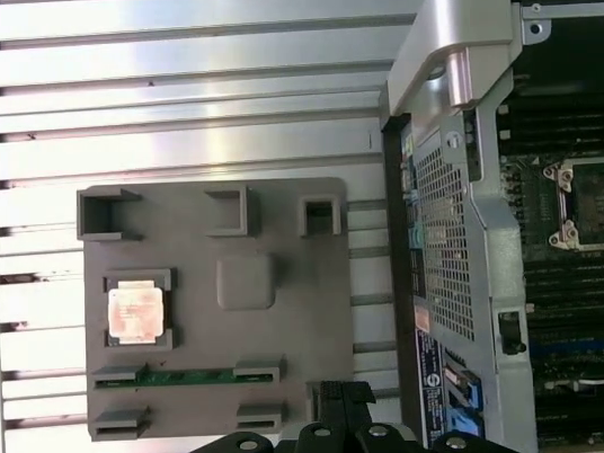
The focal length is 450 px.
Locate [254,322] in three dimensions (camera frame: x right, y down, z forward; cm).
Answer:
(-3.9, 7.9, 36.7)

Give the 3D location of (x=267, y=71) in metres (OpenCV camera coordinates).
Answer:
(-0.029, -0.132, 0.383)

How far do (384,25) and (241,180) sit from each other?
18.2cm

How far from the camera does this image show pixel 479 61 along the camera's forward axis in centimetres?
21.3

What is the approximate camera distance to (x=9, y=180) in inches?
15.13

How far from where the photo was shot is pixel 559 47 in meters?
0.255

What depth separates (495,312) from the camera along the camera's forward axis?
205 mm

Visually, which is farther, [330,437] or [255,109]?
[255,109]

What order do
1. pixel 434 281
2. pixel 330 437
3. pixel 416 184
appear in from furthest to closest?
pixel 416 184, pixel 434 281, pixel 330 437

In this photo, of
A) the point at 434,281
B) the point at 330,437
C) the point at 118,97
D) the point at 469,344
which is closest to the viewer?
the point at 330,437

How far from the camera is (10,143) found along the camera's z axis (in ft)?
1.251

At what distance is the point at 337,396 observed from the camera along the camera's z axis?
0.483 feet

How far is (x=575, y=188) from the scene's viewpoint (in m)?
0.355

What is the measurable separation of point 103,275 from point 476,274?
0.281 metres

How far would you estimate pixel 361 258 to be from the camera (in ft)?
1.230

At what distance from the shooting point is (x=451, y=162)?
0.731 ft

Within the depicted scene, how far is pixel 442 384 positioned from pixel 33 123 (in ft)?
1.323

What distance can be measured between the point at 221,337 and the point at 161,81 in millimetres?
222

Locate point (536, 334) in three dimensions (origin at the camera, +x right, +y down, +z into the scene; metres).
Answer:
(0.190, 0.087, 0.352)

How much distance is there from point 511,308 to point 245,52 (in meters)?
0.297

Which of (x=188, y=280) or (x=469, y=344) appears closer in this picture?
(x=469, y=344)

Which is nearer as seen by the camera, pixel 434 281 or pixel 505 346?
pixel 505 346

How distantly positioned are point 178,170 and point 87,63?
0.122 m
